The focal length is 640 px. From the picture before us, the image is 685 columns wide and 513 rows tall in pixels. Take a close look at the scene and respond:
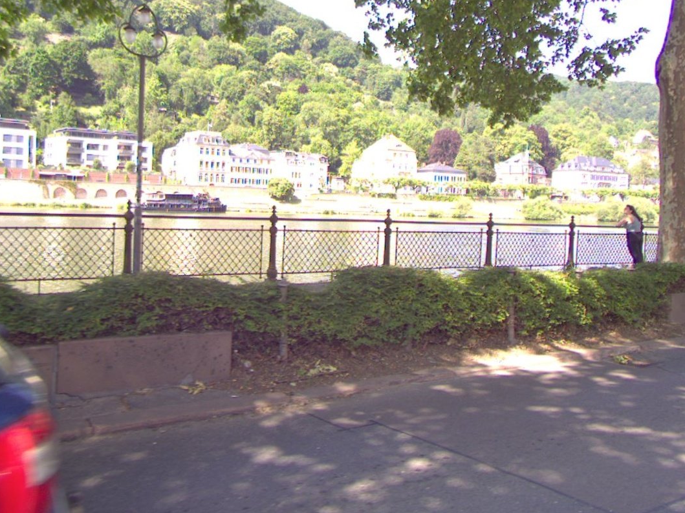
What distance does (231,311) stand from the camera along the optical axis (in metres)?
5.62

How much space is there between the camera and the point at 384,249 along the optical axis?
1205 cm

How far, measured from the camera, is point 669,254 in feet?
39.1

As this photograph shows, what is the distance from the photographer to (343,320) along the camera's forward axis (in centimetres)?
634

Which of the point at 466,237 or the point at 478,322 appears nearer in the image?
the point at 478,322

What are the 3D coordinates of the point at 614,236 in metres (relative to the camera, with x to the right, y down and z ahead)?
(6.53, -0.52, 16.61)

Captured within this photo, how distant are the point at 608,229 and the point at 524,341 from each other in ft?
32.1

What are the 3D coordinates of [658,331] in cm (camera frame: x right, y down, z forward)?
(416, 94, 925)

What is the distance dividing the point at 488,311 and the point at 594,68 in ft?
31.7

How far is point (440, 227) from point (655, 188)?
12.2 ft

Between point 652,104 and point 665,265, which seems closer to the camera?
point 665,265

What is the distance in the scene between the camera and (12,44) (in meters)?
8.76

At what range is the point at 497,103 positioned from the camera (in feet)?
50.0

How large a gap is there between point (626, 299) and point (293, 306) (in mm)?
5371

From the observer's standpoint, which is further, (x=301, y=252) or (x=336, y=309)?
(x=301, y=252)

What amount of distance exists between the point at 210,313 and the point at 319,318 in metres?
1.06

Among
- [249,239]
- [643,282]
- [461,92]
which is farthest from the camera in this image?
[461,92]

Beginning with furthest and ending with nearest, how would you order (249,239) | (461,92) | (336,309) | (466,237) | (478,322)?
1. (461,92)
2. (466,237)
3. (249,239)
4. (478,322)
5. (336,309)

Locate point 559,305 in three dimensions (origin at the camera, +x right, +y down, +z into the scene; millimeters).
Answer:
(2622, 556, 8327)

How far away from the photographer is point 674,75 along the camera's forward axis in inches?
453

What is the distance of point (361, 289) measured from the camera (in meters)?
6.52

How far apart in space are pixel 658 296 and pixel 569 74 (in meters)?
7.44

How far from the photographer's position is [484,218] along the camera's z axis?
13718mm
